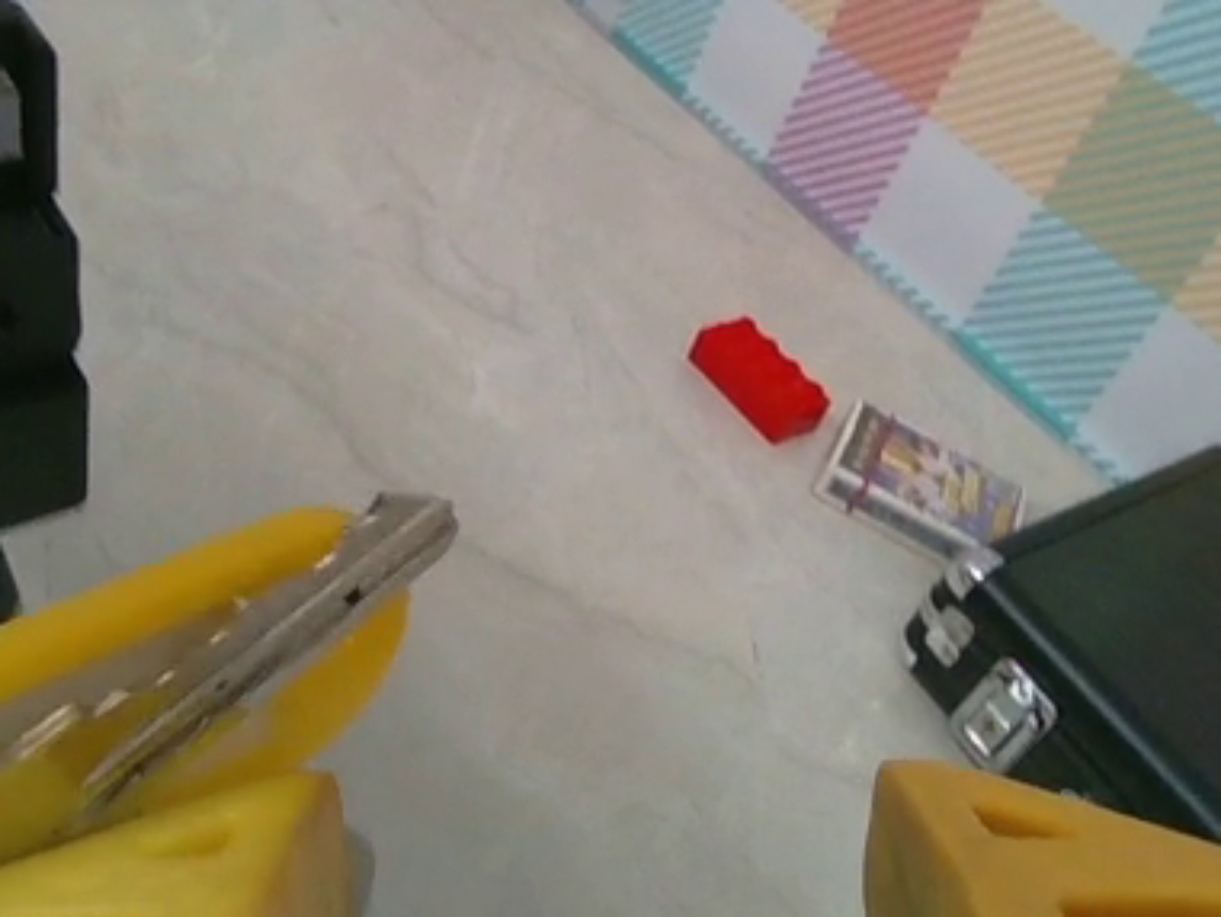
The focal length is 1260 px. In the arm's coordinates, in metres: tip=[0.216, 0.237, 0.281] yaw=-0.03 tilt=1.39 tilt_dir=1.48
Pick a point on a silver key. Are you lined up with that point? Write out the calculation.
Silver key: at (120, 665)
Going straight down, the gripper lands: below the image
Offset right in the image ≈ -0.036 m
Offset up in the image ≈ -0.001 m
Image right, in the arm's axes = (cos(yaw), sin(yaw)) = (cos(-0.03), sin(-0.03)) = (1.000, -0.030)
Image up, in the arm's axes = (-sin(yaw), cos(yaw)) = (0.030, 1.000)
Move = offset right × image right + offset up × image up = -0.036 × (1.000, -0.030) + (-0.001) × (0.030, 1.000) = (-0.036, 0.000) m
Goal = tip + move = (0.216, 0.237) + (-0.036, 0.000) = (0.180, 0.237) m
Distance to move = √((-0.036)² + 0.000²) = 0.036 m
Lined up (within 0.02 m)? 0.036 ≥ 0.02, so no
